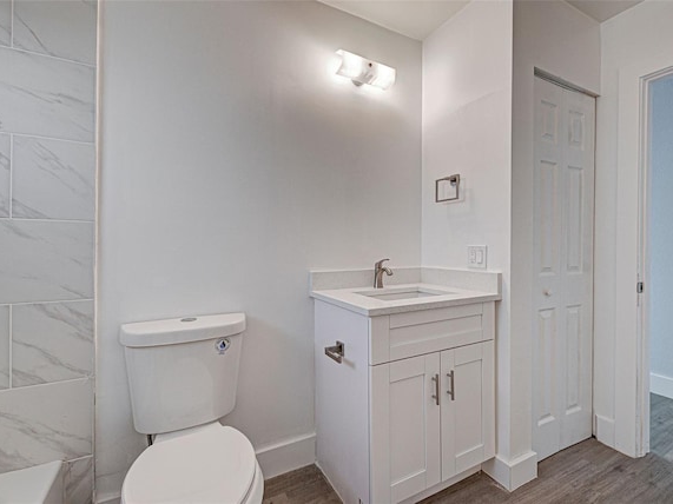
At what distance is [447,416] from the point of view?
144 cm

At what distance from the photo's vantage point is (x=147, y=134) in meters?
1.44

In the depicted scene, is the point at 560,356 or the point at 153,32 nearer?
the point at 153,32

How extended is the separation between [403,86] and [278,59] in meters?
0.75

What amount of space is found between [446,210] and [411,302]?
2.41 feet

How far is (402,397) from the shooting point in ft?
4.40

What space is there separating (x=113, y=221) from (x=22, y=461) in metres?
0.90

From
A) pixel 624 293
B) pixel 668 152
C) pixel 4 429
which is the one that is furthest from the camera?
pixel 668 152

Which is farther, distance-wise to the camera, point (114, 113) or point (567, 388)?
point (567, 388)

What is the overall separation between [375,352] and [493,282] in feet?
2.29

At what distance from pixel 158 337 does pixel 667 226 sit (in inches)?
129

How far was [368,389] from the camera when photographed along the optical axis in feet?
4.23

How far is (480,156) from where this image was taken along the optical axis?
5.53 ft

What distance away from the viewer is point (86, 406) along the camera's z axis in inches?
53.3

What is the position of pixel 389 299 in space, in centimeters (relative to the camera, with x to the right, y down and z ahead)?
(29, 26, 183)

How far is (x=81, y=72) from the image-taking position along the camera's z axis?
1.32 m

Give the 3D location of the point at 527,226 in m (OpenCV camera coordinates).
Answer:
(0.90, -0.12, 1.58)

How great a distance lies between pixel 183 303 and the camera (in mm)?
1490

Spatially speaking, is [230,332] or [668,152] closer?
[230,332]

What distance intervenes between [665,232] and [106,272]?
344 centimetres

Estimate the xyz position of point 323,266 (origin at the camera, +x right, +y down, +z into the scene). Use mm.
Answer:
(-63, 77, 1786)

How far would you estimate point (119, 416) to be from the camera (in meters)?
1.40

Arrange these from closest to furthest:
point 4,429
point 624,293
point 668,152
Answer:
1. point 4,429
2. point 624,293
3. point 668,152
